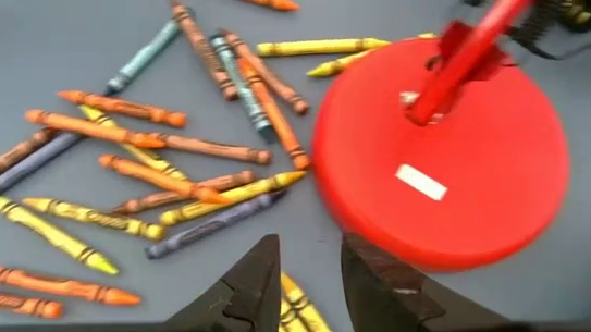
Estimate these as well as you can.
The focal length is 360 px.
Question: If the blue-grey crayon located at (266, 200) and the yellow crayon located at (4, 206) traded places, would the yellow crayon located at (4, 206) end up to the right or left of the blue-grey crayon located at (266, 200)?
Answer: Right.

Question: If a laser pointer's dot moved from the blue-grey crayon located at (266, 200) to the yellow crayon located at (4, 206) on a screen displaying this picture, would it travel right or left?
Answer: Left.

